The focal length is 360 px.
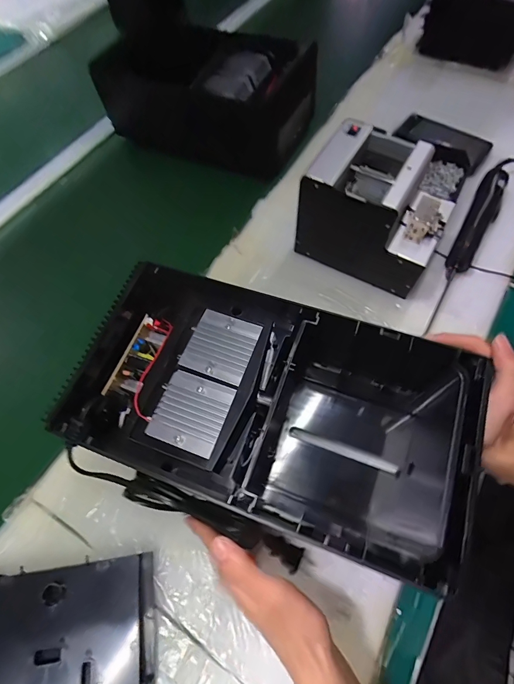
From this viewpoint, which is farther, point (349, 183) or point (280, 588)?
point (349, 183)

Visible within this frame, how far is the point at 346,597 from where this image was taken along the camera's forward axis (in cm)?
35.8

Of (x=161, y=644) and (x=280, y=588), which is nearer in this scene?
(x=280, y=588)

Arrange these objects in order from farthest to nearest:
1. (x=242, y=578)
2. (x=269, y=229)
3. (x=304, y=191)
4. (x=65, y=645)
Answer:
(x=269, y=229), (x=304, y=191), (x=65, y=645), (x=242, y=578)

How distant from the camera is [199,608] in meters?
0.360

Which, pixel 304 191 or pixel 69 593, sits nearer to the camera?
pixel 69 593

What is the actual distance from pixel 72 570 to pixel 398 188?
1.841ft

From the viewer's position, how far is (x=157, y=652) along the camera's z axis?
1.120ft

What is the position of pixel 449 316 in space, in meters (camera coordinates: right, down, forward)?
(0.259, -0.034, 0.483)

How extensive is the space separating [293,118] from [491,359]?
0.572m

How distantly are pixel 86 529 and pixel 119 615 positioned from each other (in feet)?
0.305

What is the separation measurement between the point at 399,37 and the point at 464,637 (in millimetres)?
1025

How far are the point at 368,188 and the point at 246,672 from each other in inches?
21.45

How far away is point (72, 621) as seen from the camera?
0.343 metres

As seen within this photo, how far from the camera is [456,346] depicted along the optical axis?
0.320 meters

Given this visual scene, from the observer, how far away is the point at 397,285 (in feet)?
1.612

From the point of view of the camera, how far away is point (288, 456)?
16.22 inches

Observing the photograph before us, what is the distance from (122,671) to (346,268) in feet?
1.703

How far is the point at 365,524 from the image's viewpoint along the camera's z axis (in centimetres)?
37.2

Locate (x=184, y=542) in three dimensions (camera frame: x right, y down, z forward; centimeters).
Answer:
(-7.7, 21.5, 38.3)

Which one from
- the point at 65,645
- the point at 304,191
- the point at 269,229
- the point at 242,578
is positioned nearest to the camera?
the point at 242,578

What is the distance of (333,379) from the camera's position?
1.461 feet

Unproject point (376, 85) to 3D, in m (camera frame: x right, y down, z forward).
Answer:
(0.265, -0.570, 0.794)
